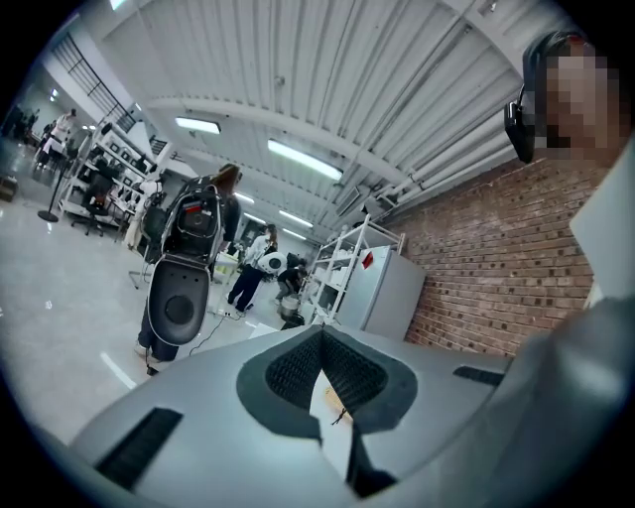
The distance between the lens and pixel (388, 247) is 1.24 m.
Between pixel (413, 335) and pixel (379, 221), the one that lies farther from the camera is pixel (379, 221).
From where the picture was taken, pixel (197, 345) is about 1.06 m away.
